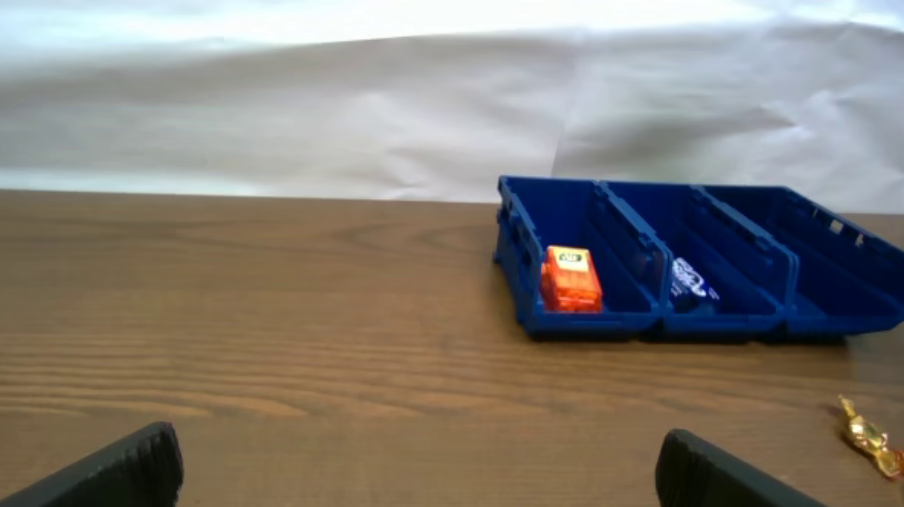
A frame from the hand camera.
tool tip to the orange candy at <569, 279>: 12.8 in
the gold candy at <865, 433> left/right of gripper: right
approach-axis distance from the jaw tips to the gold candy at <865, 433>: 7.3 in
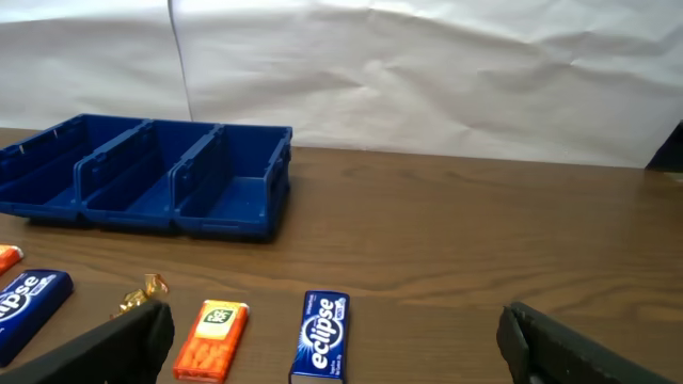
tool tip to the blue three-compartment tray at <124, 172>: 16.4 in
